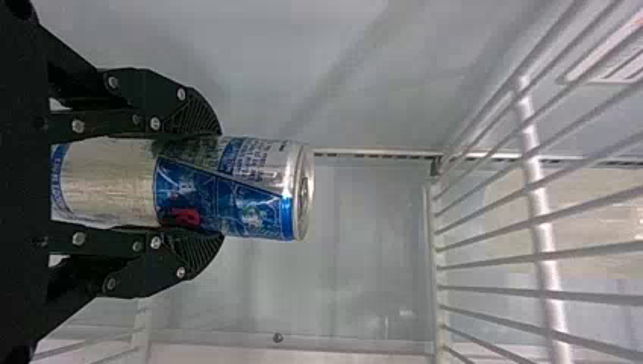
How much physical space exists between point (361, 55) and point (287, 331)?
0.871 ft

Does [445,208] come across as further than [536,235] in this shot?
Yes

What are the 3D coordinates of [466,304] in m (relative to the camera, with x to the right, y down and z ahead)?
(0.141, 0.125, 0.332)

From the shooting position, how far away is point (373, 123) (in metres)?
0.275

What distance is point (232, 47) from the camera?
7.46 inches

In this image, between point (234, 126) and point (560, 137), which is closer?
point (560, 137)

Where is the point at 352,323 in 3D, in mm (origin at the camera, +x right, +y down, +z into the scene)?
(26, 142, 324)

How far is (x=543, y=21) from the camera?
162mm

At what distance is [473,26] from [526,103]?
0.169 ft

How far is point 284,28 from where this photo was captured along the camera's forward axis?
6.81 inches

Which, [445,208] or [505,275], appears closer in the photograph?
[445,208]

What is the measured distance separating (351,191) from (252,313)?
0.159 m

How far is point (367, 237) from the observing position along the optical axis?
0.343 metres

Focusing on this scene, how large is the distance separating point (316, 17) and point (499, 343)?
341mm

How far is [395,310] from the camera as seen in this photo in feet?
1.070

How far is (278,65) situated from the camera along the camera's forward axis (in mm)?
204

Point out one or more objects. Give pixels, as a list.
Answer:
- upright can (254, 185)

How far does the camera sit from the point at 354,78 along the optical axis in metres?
0.214
